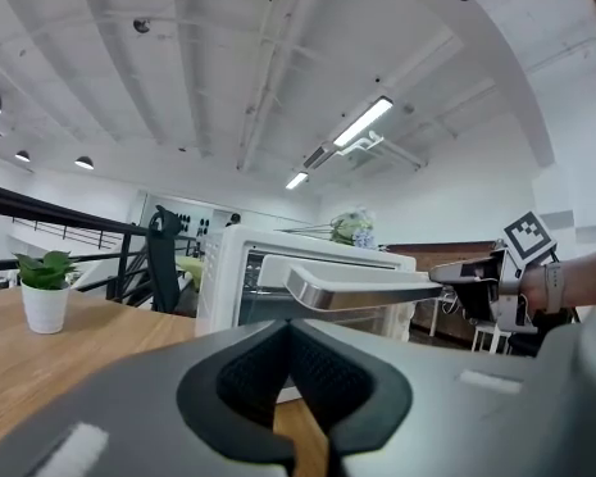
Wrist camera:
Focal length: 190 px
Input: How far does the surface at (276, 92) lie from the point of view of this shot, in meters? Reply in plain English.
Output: That's 2.59 m.
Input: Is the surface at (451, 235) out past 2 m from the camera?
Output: yes
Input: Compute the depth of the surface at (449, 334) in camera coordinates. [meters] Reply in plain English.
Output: 2.30 m or so.
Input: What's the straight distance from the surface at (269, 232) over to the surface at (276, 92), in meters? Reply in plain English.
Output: Approximately 3.32 m.
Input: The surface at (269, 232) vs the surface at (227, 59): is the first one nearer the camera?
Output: yes
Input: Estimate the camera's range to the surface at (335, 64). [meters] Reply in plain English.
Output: 1.99 m from the camera.
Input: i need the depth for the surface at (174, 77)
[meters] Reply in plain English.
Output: 2.40 m from the camera.
